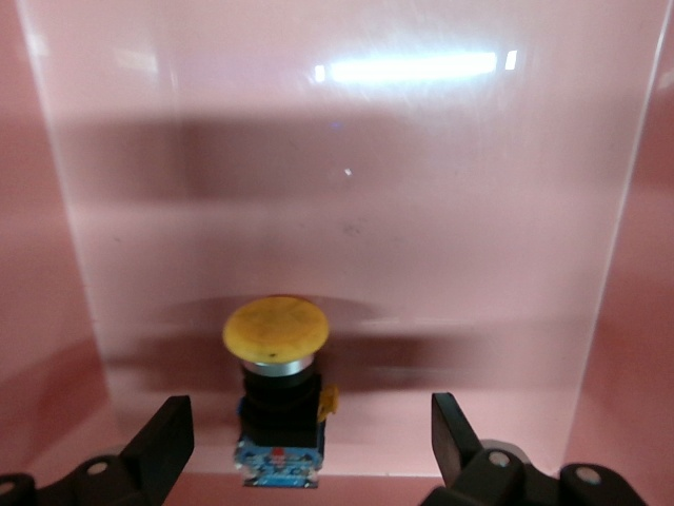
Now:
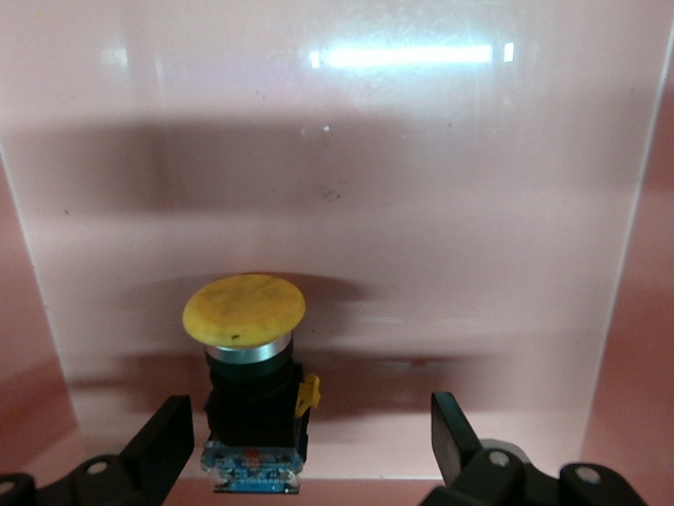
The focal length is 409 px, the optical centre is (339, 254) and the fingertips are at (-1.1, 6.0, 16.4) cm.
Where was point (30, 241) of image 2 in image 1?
[73, 226]
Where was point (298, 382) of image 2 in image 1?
[319, 390]
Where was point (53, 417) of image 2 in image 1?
[89, 392]
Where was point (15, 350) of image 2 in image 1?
[61, 328]
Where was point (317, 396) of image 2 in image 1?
[336, 404]
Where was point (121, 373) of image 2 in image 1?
[153, 355]
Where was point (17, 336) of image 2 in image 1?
[62, 316]
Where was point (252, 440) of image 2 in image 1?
[279, 441]
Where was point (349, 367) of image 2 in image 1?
[361, 373]
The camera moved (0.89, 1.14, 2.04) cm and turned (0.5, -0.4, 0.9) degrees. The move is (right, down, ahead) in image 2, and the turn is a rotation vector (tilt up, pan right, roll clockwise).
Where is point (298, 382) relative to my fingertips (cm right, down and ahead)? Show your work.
Same point in image 1: (319, 390)
Lens distortion: small
Corrected for the turn = (319, 390) rotated by (-0.5, 0.4, -0.9) degrees = (324, 394)
Shift in x = 324 − 298 = 26 px
Pixels from centre = 324 − 339 = -15 px
Depth = (focal length × move right − pixels from centre × move ahead) / shift = (409 × 0.89 − (-15) × 2.04) / 26 = (364.01 − (-30.6)) / 26 = 394.61 / 26 = 15.2 cm
Right of the camera = (x − centre x) × depth / focal length = (298 − 339) × 15.2 / 409 = -1.5 cm
Down from the camera = (y − centre y) × depth / focal length = (382 − 254) × 15.2 / 409 = 4.8 cm
Offset = (right, down, depth) − fingertips = (-1.5, 4.8, 15.2) − (-1.1, 6.0, 16.4) = (-0.4, -1.2, -1.2) cm
Between the fingers? maybe
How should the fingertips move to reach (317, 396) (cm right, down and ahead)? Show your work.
Same point in image 1: (336, 404)
Lens distortion: small
Corrected for the turn = (336, 404) rotated by (-0.5, 0.4, -0.9) degrees = (341, 408)
Shift in x = 341 − 317 = 24 px
Pixels from centre = 341 − 339 = 2 px
Depth = (focal length × move right − pixels from centre × move ahead) / shift = (409 × 0.89 − 2 × 2.04) / 24 = (364.01 − 4.08) / 24 = 359.93 / 24 = 15.0 cm
Right of the camera = (x − centre x) × depth / focal length = (317 − 339) × 15.0 / 409 = -0.8 cm
Down from the camera = (y − centre y) × depth / focal length = (396 − 254) × 15.0 / 409 = 5.2 cm
Offset = (right, down, depth) − fingertips = (-0.8, 5.2, 15.0) − (-1.1, 6.0, 16.4) = (0.3, -0.8, -1.4) cm
Between the fingers? yes
